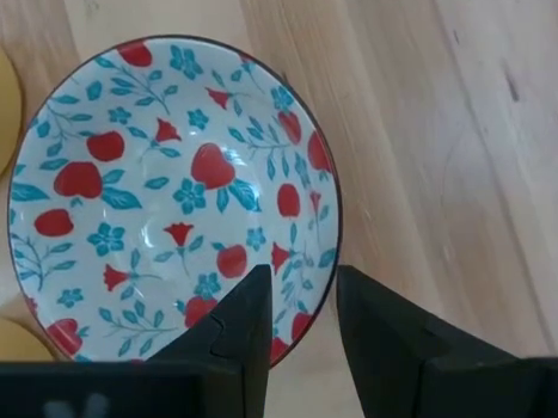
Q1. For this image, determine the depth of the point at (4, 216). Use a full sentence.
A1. The point at (4, 216) appears at a camera distance of 206 mm.

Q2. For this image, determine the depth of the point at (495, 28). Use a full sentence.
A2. The point at (495, 28) appears at a camera distance of 156 mm.

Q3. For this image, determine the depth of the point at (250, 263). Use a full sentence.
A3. The point at (250, 263) appears at a camera distance of 167 mm.

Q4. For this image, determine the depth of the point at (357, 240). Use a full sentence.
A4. The point at (357, 240) appears at a camera distance of 167 mm.

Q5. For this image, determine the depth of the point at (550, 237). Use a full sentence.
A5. The point at (550, 237) appears at a camera distance of 152 mm.

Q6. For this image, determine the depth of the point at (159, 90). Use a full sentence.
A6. The point at (159, 90) appears at a camera distance of 149 mm.

